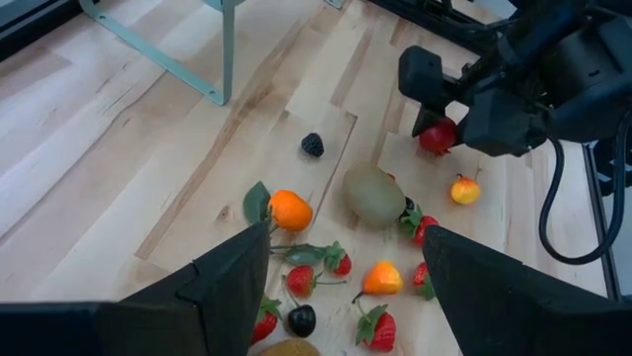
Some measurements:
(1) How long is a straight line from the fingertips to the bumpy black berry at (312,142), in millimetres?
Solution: 255
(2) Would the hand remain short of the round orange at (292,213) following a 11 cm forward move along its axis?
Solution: yes
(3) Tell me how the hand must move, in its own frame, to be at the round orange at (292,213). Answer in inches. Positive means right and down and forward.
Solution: [-1.3, 2.7, 6.4]
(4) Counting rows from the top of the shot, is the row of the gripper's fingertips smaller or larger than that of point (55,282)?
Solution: smaller
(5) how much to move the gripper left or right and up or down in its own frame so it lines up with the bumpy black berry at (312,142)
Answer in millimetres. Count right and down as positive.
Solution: [-18, 26]
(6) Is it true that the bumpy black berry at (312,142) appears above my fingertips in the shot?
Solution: yes
